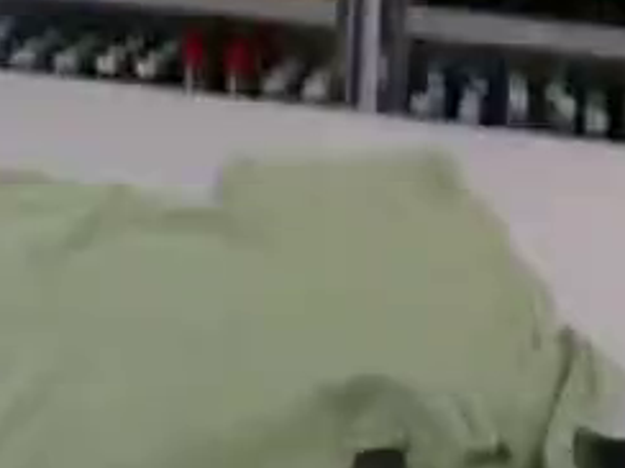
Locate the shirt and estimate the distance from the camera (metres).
(x=34, y=338), 0.43 metres
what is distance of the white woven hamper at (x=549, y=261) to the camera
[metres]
Can't see any white woven hamper
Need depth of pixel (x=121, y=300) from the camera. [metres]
0.46
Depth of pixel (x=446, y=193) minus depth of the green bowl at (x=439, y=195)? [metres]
Green bowl not found
